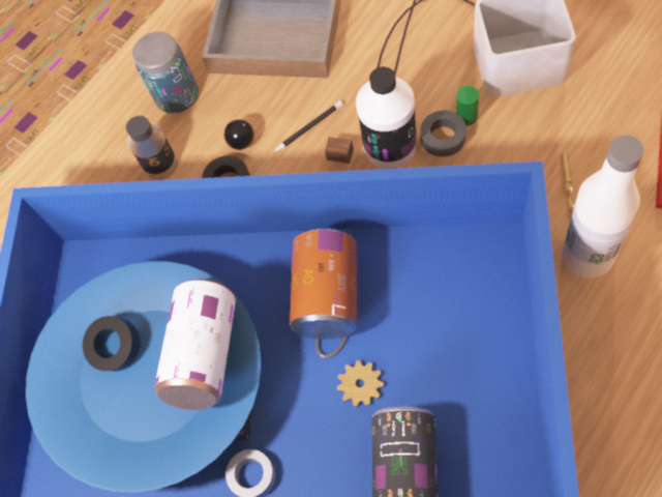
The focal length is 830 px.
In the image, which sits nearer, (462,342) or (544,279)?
(544,279)

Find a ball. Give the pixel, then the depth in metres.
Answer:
[239, 134], 1.058 metres

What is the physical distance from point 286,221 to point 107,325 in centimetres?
24.4

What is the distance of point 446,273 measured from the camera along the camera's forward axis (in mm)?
979

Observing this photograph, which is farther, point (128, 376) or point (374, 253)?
point (374, 253)

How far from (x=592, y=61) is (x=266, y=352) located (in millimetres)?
563

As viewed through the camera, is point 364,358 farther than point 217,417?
Yes

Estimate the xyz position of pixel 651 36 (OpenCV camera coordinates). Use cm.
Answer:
(41.7, -27.6, 108.6)

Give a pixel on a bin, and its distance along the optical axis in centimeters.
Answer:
(518,33), 111.0 centimeters

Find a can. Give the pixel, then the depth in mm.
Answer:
(196,345), 827 mm

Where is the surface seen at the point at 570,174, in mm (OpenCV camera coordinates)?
(290, -89, 1007)

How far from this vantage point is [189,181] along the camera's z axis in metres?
0.938

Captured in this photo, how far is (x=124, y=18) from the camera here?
7.783 feet

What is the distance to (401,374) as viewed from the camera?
934mm

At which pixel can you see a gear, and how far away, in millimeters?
(360, 391), 924 millimeters

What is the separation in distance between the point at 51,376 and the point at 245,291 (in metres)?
0.240

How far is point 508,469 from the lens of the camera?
87.6 cm

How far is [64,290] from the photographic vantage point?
1033mm

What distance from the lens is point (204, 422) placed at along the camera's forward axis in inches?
34.44

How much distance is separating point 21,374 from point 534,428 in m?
0.572

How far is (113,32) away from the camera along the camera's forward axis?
2355mm
